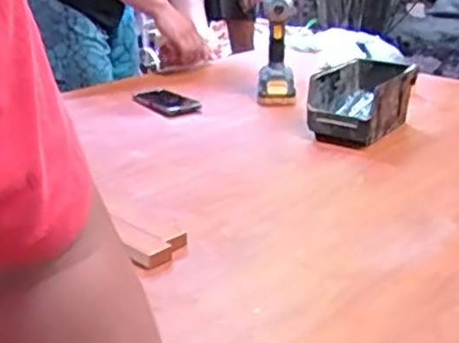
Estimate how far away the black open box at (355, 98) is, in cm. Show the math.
Edges: (306, 102), (408, 102)
Real span ≈ 18.8 cm
Apparent span = 408 - 306 = 102 px
Focal length ≈ 650 px
Distance = focal length · real span / apparent span = 650 · 18.8 / 102 = 119.8 cm
